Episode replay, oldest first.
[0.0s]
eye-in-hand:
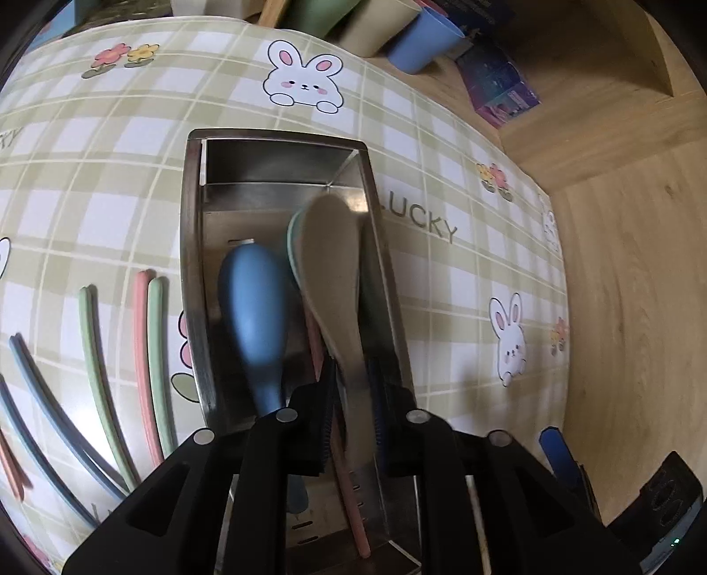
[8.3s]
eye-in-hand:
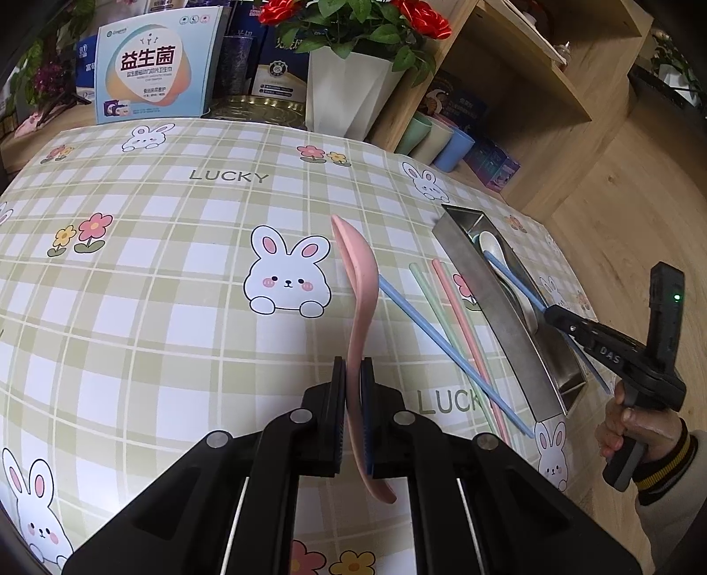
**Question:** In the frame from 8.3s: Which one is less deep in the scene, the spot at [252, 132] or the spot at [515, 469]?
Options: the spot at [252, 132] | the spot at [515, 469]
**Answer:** the spot at [515, 469]

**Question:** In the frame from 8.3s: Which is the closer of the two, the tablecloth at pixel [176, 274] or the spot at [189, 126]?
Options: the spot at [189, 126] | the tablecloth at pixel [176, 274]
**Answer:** the tablecloth at pixel [176, 274]

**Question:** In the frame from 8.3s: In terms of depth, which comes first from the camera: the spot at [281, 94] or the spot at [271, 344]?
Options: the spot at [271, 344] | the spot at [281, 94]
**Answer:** the spot at [271, 344]

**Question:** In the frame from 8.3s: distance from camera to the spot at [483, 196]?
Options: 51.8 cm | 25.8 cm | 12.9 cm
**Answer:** 51.8 cm

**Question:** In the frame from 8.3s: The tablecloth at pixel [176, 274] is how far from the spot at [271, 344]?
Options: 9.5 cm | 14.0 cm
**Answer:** 9.5 cm

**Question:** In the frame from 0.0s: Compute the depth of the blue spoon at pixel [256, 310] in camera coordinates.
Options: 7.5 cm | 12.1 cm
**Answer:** 12.1 cm

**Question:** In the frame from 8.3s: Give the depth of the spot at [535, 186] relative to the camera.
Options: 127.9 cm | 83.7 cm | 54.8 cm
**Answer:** 54.8 cm

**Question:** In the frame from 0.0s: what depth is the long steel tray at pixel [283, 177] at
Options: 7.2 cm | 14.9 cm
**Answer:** 14.9 cm

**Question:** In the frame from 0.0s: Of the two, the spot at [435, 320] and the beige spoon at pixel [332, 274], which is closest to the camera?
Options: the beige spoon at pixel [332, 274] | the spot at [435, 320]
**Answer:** the beige spoon at pixel [332, 274]

